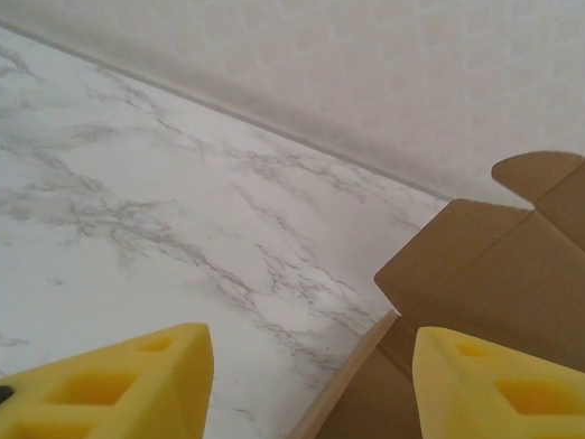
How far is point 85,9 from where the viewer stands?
502 mm

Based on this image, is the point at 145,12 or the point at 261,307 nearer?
the point at 261,307

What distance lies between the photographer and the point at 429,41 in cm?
49.1

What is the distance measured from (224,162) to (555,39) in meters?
0.399

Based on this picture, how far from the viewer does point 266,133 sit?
0.566 m

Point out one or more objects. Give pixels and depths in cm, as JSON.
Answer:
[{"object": "paper box", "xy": [514, 314], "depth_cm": 30.1}]

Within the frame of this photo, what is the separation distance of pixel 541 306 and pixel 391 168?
1.214 feet

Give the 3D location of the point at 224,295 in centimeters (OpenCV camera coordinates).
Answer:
(-6.1, 6.9, 40.4)

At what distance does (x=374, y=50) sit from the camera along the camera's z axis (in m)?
0.506

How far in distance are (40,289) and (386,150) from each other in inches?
17.95

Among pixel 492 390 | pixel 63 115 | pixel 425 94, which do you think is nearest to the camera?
pixel 492 390

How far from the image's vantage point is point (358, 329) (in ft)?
1.442

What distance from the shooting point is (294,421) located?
0.358m

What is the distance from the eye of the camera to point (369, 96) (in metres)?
0.556

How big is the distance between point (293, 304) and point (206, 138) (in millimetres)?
222

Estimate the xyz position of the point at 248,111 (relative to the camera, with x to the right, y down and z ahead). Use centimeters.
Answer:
(-5.9, -14.6, 59.2)

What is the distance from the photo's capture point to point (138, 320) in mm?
358

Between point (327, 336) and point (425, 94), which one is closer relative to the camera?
point (327, 336)
